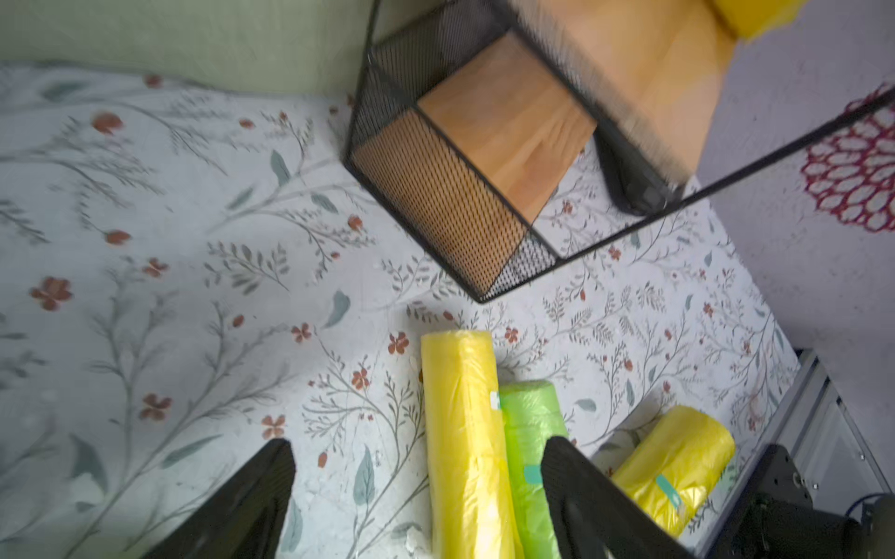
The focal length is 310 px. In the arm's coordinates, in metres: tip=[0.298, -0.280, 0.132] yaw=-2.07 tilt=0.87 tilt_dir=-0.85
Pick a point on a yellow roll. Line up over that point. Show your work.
Yellow roll: at (473, 522)
Going straight down, the gripper lands at: (351, 420)
Offset right in the image: about 0.063 m
Offset up in the image: about -0.048 m
Image right, in the arm's axes = (cos(yaw), sin(yaw)) = (cos(-2.07), sin(-2.07)) = (-0.479, -0.878)
Image up, in the arm's axes = (-sin(yaw), cos(yaw)) = (0.878, -0.479)
Move = offset right * image right + offset up * image up = 0.063 * (-0.479, -0.878) + (-0.048) * (0.878, -0.479) = (-0.072, -0.032) m
New position = tip + move = (0.298, -0.280) + (-0.072, -0.032) = (0.226, -0.312) m
Distance to move = sqrt((-0.072)^2 + (-0.032)^2) = 0.079 m
Lined up to begin with (within 0.02 m)? 0.079 >= 0.02, so no
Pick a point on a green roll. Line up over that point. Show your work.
Green roll: at (529, 404)
Going straight down, the gripper lands at: (351, 420)
Offset right in the image: about 0.113 m
Offset up in the image: about 0.009 m
Image right, in the arm's axes = (cos(yaw), sin(yaw)) = (cos(-2.07), sin(-2.07)) = (-0.479, -0.878)
Image up, in the arm's axes = (-sin(yaw), cos(yaw)) = (0.878, -0.479)
Move = offset right * image right + offset up * image up = 0.113 * (-0.479, -0.878) + 0.009 * (0.878, -0.479) = (-0.046, -0.104) m
New position = tip + move = (0.298, -0.280) + (-0.046, -0.104) = (0.252, -0.384) m
Distance to move = sqrt((-0.046)^2 + (-0.104)^2) = 0.114 m
Lined up to begin with (within 0.02 m)? 0.114 >= 0.02, so no
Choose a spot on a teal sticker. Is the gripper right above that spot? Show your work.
Teal sticker: at (663, 482)
Going straight down, the gripper lands at: (351, 420)
Offset right in the image: about 0.236 m
Offset up in the image: about -0.046 m
Image right, in the arm's axes = (cos(yaw), sin(yaw)) = (cos(-2.07), sin(-2.07)) = (-0.479, -0.878)
Image up, in the arm's axes = (-sin(yaw), cos(yaw)) = (0.878, -0.479)
Move = offset right * image right + offset up * image up = 0.236 * (-0.479, -0.878) + (-0.046) * (0.878, -0.479) = (-0.153, -0.185) m
New position = tip + move = (0.298, -0.280) + (-0.153, -0.185) = (0.145, -0.465) m
Distance to move = sqrt((-0.153)^2 + (-0.185)^2) = 0.240 m
Lined up (within 0.02 m)? 0.240 >= 0.02, so no
